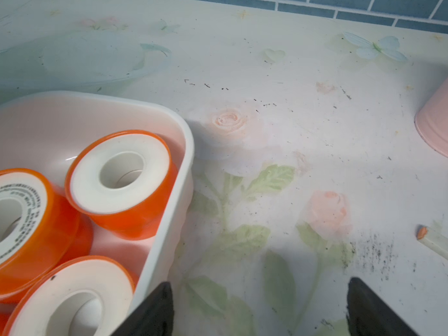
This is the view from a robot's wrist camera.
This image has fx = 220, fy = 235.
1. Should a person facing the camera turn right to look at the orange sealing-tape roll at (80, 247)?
yes
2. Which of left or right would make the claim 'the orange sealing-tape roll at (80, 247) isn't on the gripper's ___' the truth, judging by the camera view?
right
